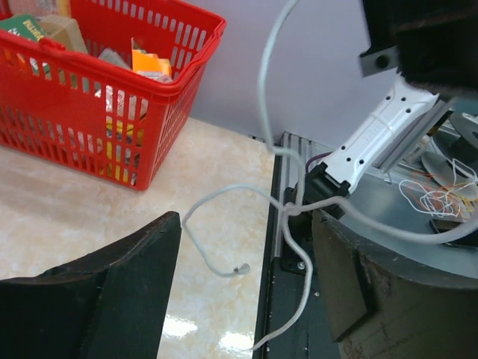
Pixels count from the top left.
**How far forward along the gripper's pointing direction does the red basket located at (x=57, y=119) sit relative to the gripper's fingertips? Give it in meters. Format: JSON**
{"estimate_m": 0.253}

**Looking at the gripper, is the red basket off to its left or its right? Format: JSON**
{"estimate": "left"}

